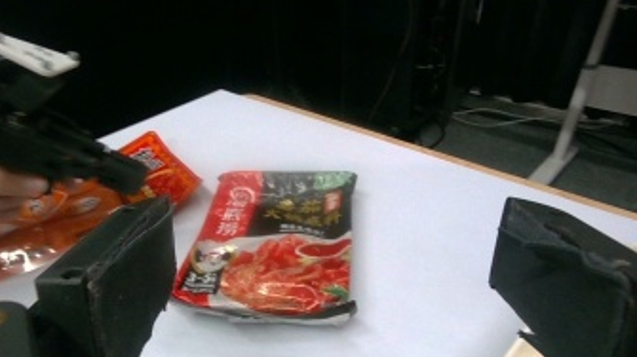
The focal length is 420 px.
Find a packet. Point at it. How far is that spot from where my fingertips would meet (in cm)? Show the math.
Where the fingertips would meet: at (324, 224), depth ≈ 11.2 cm
Packet: at (267, 266), depth ≈ 33.8 cm
Ahead = object depth − fingertip depth = 33.8 − 11.2 = 22.6 cm
Right of the fingertips ≈ -2.9 cm
Down from the fingertips ≈ 4.8 cm
Straight-line distance = √(ahead² + right² + down²) = √(22.6² + (-2.9)² + 4.8²) = 23.3 cm
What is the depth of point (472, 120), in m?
2.00
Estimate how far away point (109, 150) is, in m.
0.37
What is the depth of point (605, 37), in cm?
133.8
